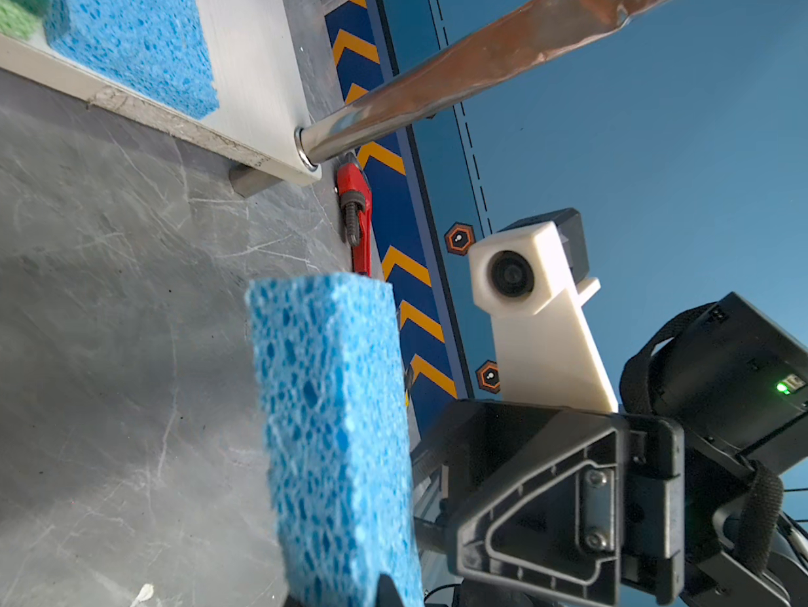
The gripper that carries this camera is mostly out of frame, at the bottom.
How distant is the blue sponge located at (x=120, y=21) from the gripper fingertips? approx 0.211 metres
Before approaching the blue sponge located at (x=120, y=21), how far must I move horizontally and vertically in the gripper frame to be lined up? left: 0.089 metres, then up: 0.118 metres
